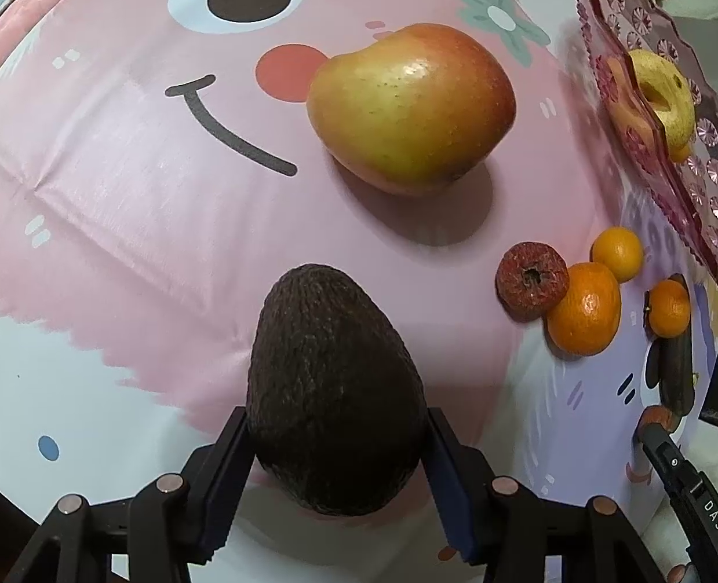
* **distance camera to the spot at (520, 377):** 16.4 cm
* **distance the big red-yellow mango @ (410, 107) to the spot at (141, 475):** 16.7 cm
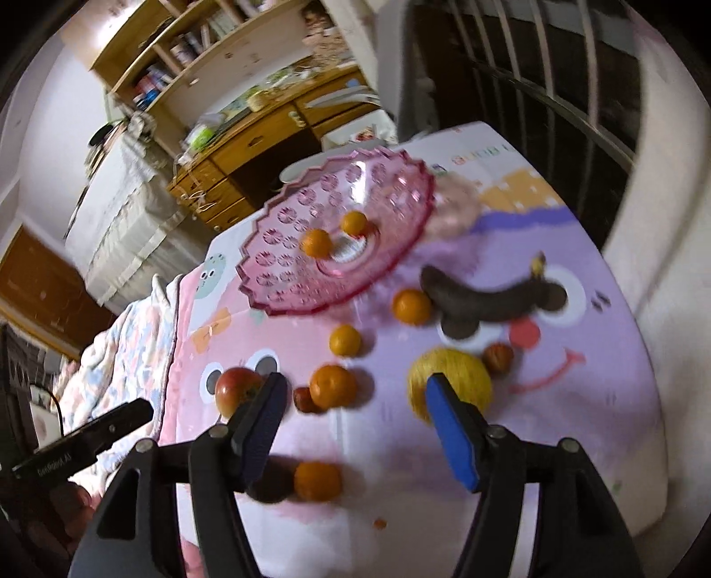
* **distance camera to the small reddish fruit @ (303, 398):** 26.5 cm
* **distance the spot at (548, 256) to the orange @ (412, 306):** 16.9 cm
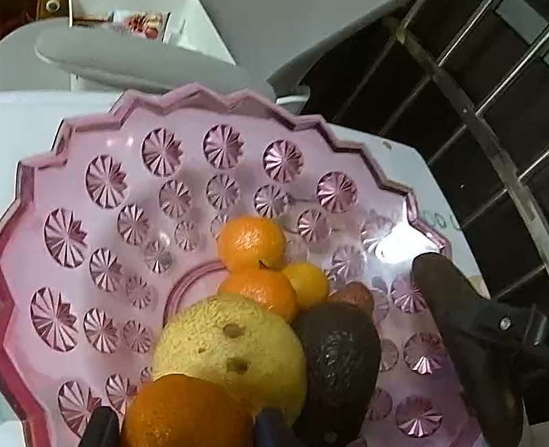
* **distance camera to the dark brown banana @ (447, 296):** 20.4 cm
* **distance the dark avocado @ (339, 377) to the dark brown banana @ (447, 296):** 7.2 cm
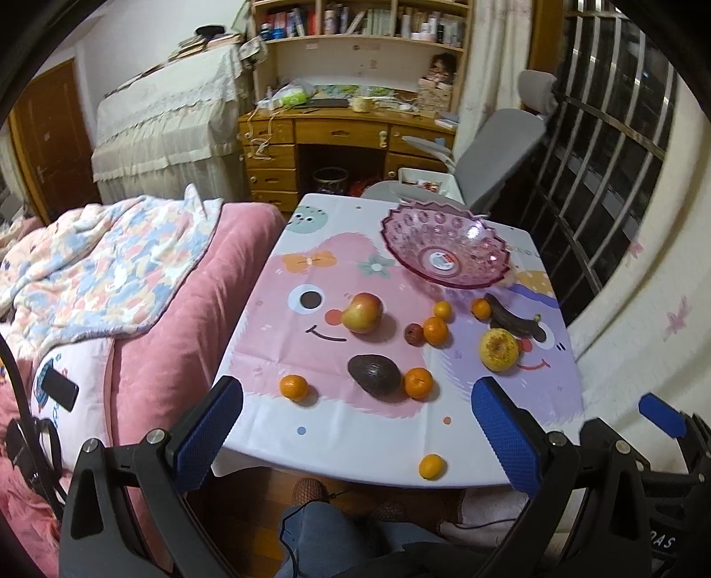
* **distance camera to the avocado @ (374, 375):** 36.5 cm
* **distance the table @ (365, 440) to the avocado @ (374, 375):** 9.7 cm
